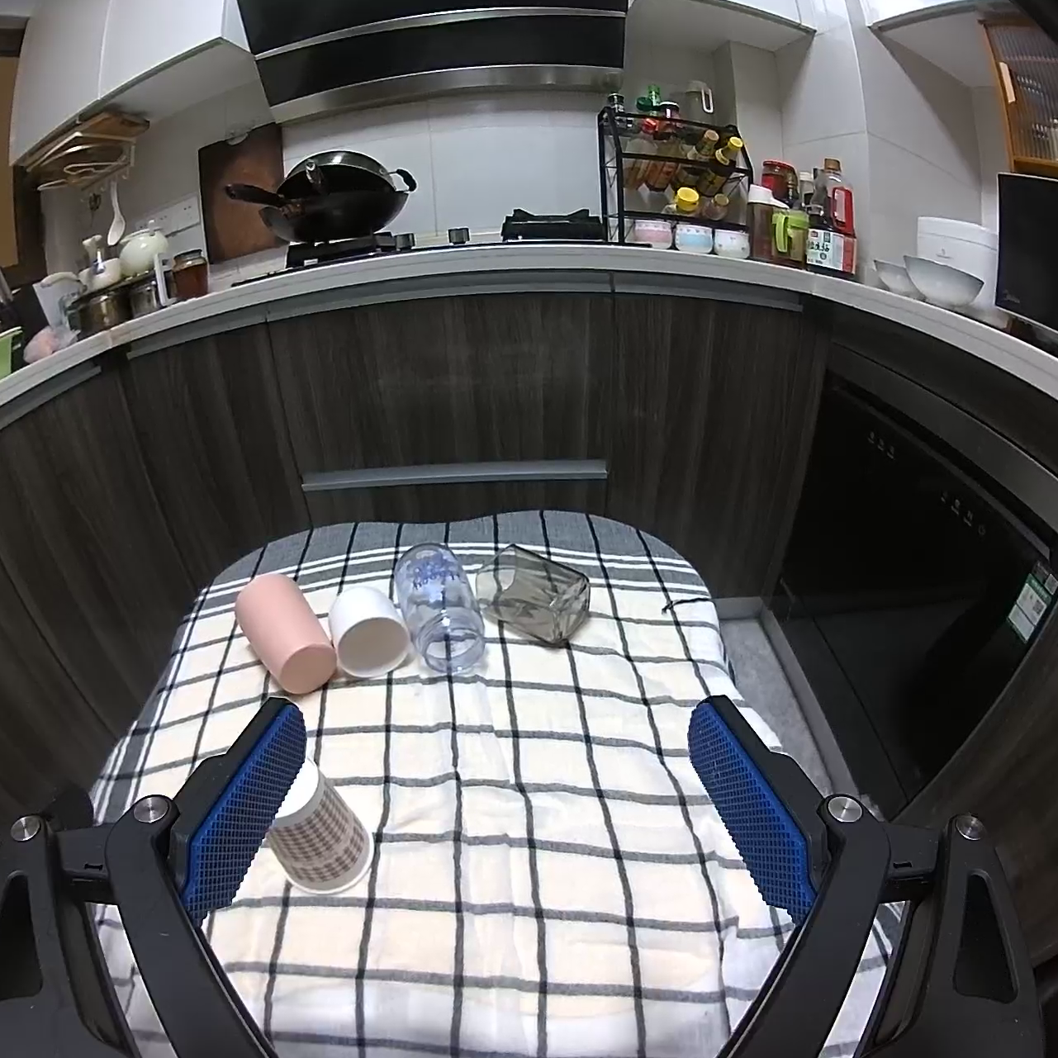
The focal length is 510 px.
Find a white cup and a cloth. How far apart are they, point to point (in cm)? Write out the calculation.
White cup: pixel (372, 641), depth ~ 42.8 cm
Cloth: pixel (555, 898), depth ~ 27.2 cm
Difference in the image plane ~ 20.6 cm
Depth difference = 42.8 - 27.2 = 15.6 cm
Distance = sqrt(difference in the image plane**2 + depth difference**2) = sqrt(20.6**2 + 15.6**2) = 25.8 cm
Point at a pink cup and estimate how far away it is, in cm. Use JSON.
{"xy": [275, 614], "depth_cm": 42.4}
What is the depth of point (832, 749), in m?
0.743
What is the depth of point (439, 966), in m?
0.234
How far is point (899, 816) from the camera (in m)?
0.517
